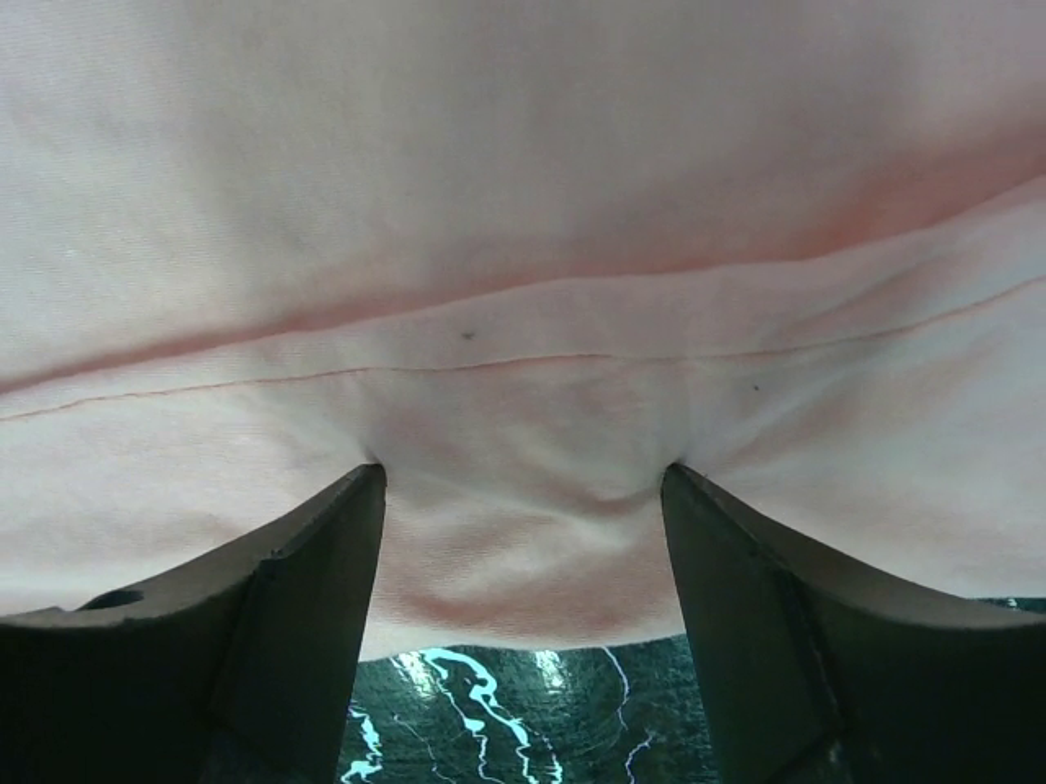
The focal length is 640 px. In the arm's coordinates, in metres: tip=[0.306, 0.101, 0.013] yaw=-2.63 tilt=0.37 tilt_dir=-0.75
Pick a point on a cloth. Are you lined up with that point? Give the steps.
Cloth: pixel (528, 253)
Where the gripper would land: (521, 482)
Error right in the picture: about 0.002 m
Error up in the picture: about 0.053 m
Picture right, in the arm's axes = (cos(yaw), sin(yaw)) = (cos(-2.63), sin(-2.63)) = (-0.872, -0.490)
Picture up, in the arm's axes = (-sin(yaw), cos(yaw)) = (0.490, -0.872)
Move = error right * picture right + error up * picture up = 0.002 * (-0.872, -0.490) + 0.053 * (0.490, -0.872) = (0.024, -0.047) m
Target = tip + move = (0.306, 0.101) + (0.024, -0.047) = (0.330, 0.054) m
Distance to move = sqrt(0.024^2 + (-0.047)^2) = 0.053 m
Lined up (within 0.02 m)? 0.053 >= 0.02, so no
